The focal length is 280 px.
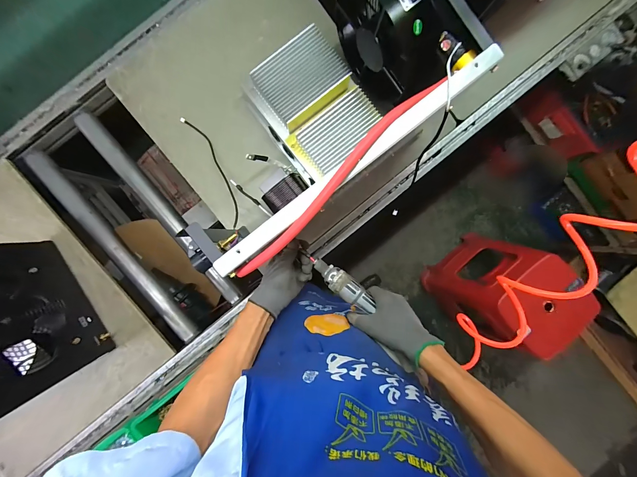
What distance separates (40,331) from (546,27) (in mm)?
1299

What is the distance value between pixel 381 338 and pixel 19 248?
0.73 metres

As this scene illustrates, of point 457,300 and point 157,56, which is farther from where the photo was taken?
point 457,300

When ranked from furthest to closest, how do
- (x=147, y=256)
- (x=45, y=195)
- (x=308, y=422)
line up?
(x=147, y=256) > (x=45, y=195) > (x=308, y=422)

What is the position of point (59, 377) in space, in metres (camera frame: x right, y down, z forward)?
(-0.463, 0.250, 0.501)

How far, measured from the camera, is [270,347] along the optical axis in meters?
0.45

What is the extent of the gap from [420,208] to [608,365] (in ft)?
4.30

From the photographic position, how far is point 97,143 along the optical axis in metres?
0.65

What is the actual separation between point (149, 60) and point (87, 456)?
30.33 inches

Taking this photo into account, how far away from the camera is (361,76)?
605 mm

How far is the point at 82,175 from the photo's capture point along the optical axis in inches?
39.24

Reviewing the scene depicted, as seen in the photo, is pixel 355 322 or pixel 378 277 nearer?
pixel 355 322

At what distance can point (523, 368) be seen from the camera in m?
1.46

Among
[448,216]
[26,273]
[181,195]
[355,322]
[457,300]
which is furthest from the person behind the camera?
[448,216]

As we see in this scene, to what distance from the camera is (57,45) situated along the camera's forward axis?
2.239 feet

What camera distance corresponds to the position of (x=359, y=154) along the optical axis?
0.38m

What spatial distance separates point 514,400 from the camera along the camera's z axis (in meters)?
1.49

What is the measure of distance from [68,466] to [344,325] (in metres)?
0.36

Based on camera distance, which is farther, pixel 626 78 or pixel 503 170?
pixel 503 170

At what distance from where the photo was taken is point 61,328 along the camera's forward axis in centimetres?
56.0

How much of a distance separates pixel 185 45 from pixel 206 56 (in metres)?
0.05

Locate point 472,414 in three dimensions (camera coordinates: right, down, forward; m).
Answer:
(0.203, 0.233, 0.369)

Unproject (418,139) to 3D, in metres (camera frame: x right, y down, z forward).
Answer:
(0.240, -0.236, 0.668)
